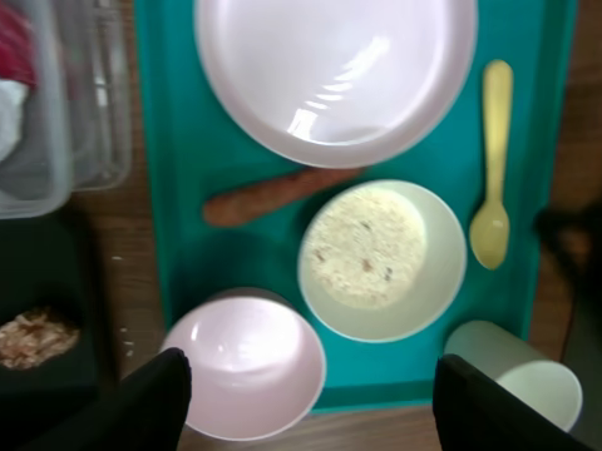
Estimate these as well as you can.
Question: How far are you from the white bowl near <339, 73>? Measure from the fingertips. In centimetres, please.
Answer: 24.4 cm

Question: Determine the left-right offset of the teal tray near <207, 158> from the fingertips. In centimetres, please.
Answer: 7.7 cm to the left

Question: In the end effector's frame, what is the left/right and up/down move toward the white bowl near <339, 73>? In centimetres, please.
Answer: 1.9 cm to the right, then 4.3 cm up

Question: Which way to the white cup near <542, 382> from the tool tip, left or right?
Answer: right

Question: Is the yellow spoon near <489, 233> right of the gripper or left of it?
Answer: right

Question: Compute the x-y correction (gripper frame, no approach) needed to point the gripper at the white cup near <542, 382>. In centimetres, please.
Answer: 16.4 cm to the right, then 15.5 cm down

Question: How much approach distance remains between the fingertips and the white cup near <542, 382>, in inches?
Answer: 5.5 in

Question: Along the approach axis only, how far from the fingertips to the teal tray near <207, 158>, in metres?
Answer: 0.220 m

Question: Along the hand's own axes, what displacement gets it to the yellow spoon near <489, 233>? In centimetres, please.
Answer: 14.2 cm to the right, then 7.7 cm down, then 22.1 cm forward

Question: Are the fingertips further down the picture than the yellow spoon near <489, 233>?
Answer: yes

